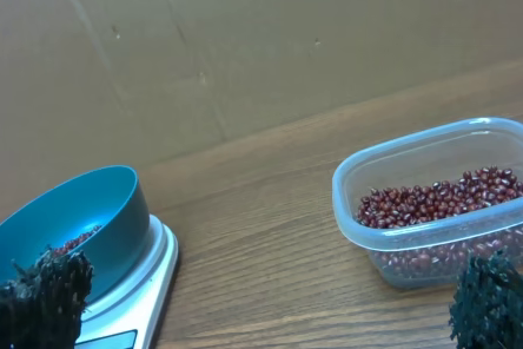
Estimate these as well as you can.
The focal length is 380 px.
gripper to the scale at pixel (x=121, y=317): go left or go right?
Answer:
left
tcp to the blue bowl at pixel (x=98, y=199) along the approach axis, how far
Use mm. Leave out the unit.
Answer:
295
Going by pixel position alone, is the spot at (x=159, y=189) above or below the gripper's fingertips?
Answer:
above
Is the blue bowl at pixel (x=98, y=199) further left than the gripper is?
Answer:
yep
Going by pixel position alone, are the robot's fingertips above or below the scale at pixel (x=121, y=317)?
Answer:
above
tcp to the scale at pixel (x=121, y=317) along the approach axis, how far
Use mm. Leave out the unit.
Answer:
164
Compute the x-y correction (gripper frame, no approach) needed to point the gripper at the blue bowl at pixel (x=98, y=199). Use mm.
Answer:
left: 208 / down: 179
